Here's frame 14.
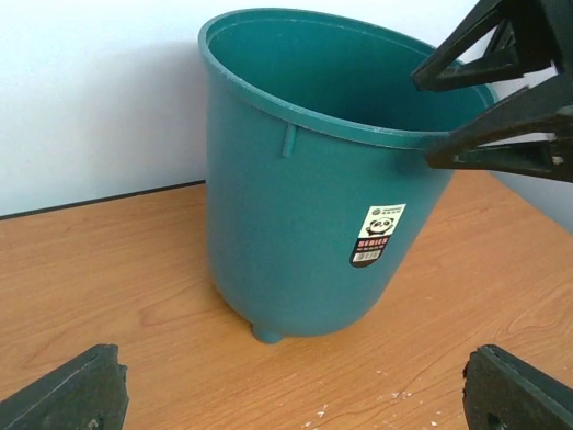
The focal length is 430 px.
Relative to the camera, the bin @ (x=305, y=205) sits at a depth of 12 in.
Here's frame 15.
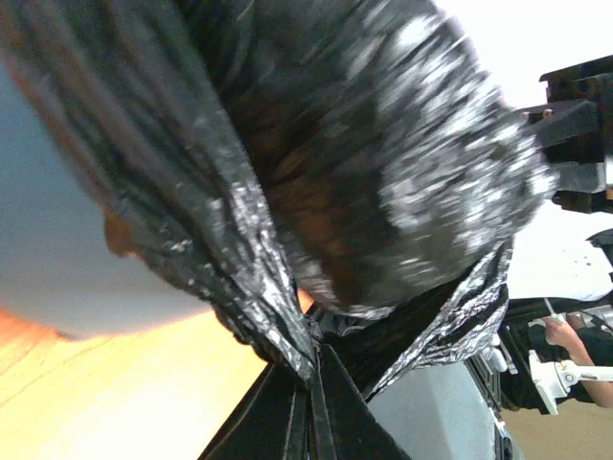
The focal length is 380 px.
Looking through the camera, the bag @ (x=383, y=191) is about 3 in away.
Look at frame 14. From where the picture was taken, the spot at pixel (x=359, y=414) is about 16 in away.
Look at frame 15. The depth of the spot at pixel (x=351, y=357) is 4 in.
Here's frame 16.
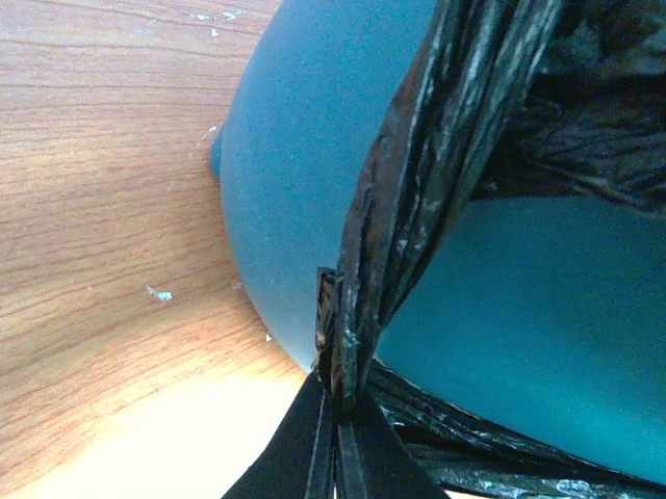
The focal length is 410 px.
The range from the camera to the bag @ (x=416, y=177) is 3 in.
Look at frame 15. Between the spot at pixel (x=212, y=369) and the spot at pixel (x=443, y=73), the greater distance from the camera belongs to the spot at pixel (x=212, y=369).
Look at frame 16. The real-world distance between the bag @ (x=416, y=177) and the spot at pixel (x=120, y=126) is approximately 6 in.
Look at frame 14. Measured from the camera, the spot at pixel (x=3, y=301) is 17 in away.
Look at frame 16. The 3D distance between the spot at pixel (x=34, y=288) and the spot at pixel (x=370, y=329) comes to 5 in.
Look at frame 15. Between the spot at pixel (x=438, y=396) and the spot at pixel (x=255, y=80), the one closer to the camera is the spot at pixel (x=255, y=80).
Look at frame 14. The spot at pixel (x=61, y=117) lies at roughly 20 in from the camera.
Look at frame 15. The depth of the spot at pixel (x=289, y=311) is 3 in.
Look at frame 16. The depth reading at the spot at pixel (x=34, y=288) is 5 in.
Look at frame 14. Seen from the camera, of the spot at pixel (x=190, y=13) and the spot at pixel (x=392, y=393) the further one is the spot at pixel (x=190, y=13).
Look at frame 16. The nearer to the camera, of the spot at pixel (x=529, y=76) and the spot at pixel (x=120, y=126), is the spot at pixel (x=529, y=76).
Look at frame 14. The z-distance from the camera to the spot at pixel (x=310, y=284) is 14 in.
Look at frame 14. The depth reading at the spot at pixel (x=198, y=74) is 22 in.
